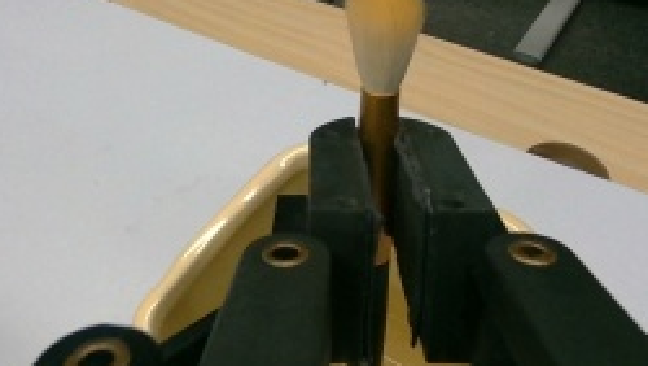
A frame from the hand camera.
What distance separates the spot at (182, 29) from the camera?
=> 0.398 m
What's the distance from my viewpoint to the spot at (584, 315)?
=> 0.061 m
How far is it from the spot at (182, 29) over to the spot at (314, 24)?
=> 0.100 m
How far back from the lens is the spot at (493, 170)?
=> 0.297 m
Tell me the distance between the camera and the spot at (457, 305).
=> 0.082 m
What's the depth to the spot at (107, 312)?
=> 0.256 m
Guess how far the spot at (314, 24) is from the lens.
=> 0.429 m
